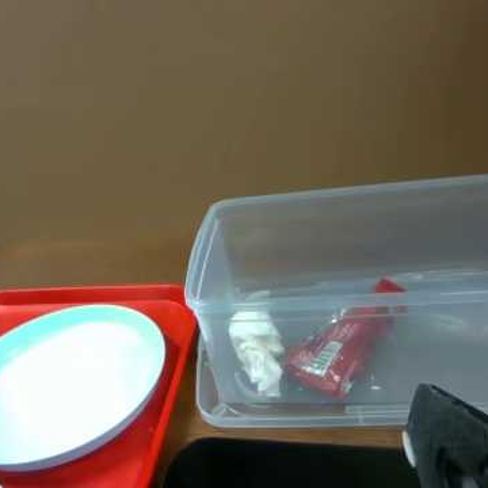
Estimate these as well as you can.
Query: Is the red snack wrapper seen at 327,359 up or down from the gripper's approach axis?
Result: down
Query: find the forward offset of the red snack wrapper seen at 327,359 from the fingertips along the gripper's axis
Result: 15.7 cm
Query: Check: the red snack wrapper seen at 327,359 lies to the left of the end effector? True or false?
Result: false
